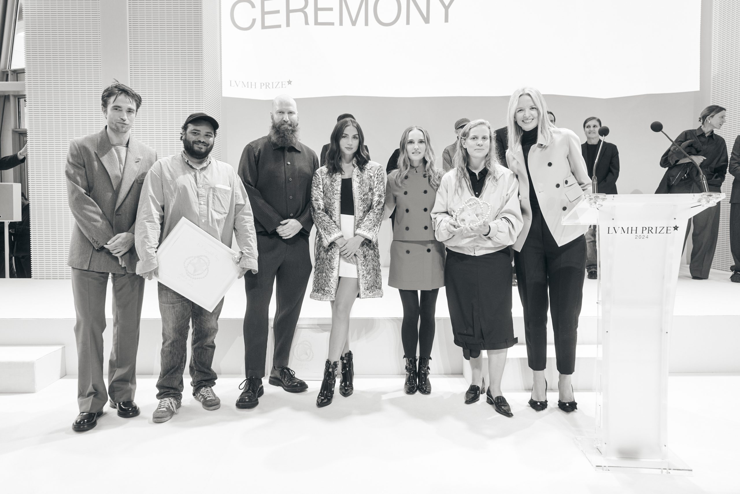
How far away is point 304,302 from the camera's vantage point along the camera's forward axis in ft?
13.5

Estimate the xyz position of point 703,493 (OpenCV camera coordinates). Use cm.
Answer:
(130, 96, 193)

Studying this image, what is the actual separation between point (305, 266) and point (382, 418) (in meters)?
0.99

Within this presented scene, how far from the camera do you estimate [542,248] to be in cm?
271

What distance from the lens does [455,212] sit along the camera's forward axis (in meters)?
2.72

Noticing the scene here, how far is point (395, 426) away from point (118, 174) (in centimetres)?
196

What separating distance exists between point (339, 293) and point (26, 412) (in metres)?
1.85

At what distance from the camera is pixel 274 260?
2930 millimetres

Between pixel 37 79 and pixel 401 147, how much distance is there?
166 inches

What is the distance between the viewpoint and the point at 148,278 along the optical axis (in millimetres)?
2535

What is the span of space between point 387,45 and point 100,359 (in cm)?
423

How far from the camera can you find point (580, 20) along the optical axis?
17.5ft

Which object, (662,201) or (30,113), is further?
(30,113)

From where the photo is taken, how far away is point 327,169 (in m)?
2.92

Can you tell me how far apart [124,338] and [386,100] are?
4504 mm

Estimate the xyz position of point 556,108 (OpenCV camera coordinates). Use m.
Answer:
(2.38, -1.77, 6.32)

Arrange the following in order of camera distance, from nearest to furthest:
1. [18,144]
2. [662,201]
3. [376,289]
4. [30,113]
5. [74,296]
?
[662,201] → [74,296] → [376,289] → [30,113] → [18,144]

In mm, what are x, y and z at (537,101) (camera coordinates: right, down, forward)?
(900, -779, 2648)

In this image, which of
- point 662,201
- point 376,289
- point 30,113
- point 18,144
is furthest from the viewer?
point 18,144

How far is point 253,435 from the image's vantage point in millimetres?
2457

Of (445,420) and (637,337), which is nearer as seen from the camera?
(637,337)

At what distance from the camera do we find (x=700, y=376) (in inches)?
130

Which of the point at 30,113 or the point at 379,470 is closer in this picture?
the point at 379,470
